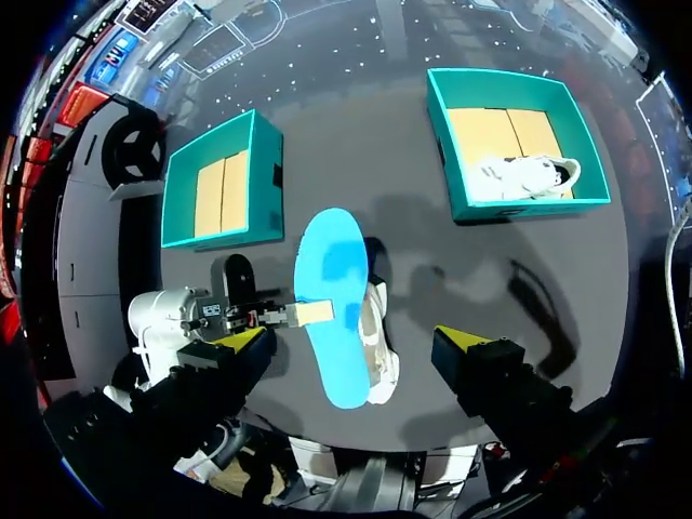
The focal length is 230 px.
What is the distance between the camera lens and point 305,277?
264 millimetres

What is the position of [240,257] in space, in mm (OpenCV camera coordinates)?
(-144, 11, 275)

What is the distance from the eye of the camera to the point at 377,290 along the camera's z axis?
1.470ft

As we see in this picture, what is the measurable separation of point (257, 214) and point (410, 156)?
35.8 centimetres

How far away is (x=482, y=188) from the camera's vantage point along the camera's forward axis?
14.70 inches

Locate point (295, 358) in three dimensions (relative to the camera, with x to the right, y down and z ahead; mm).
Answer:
(-141, 279, 528)

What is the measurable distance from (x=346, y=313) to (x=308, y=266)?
0.228 ft

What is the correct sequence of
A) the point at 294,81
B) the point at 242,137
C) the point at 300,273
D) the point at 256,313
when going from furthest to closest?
the point at 294,81 → the point at 242,137 → the point at 300,273 → the point at 256,313

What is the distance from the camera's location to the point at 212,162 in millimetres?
622

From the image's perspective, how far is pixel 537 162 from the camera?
0.997 ft

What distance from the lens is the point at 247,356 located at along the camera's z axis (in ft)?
0.265

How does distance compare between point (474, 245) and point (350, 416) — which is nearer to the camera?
point (474, 245)

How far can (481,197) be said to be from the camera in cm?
37.5

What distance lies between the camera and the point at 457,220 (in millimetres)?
443

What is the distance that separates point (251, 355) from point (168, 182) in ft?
2.368

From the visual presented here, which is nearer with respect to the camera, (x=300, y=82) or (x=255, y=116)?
(x=255, y=116)

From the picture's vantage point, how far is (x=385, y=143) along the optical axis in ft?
1.620

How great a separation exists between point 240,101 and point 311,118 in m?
0.358

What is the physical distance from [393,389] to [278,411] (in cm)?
37.8

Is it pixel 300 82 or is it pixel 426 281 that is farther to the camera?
pixel 300 82

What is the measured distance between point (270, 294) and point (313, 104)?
534mm

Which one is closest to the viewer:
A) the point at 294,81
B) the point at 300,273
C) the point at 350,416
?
the point at 300,273

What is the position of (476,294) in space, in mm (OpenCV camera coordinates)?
(265, 96, 429)
